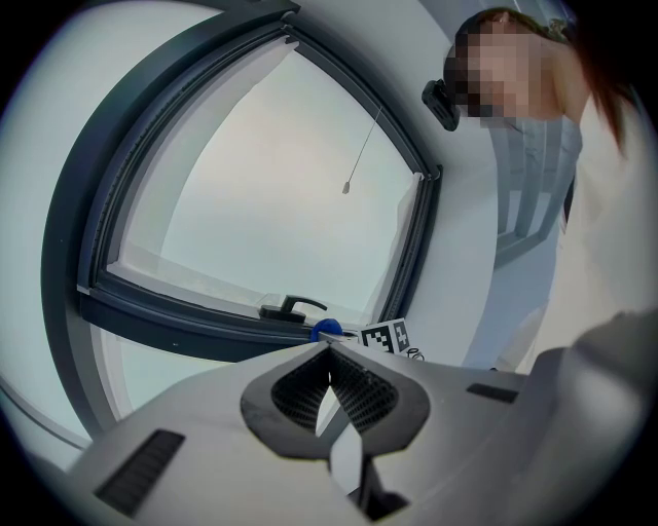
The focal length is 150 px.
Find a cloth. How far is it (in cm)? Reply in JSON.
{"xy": [326, 330], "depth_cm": 35.3}
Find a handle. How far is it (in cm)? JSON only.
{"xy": [289, 303], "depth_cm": 35.4}
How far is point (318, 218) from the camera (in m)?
0.392
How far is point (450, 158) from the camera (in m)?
0.528
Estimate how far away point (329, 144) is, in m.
0.366
